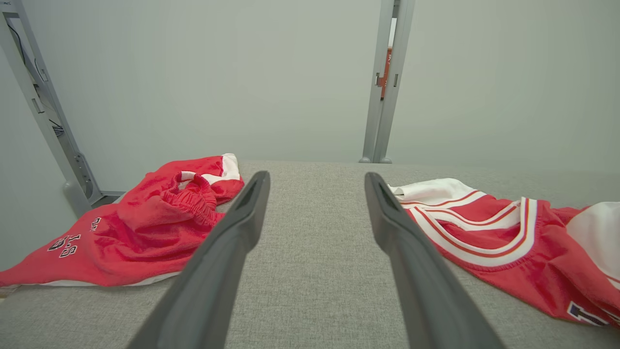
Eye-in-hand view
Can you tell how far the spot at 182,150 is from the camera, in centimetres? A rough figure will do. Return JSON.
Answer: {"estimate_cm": 77}
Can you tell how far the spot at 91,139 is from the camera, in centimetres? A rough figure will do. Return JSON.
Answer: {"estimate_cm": 75}
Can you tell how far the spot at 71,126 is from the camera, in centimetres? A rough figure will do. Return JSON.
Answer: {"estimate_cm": 73}
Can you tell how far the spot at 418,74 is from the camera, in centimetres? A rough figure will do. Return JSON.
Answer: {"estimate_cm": 65}
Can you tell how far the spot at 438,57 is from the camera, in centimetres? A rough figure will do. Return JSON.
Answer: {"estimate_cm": 63}
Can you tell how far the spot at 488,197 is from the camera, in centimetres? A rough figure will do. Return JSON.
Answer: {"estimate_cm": 32}
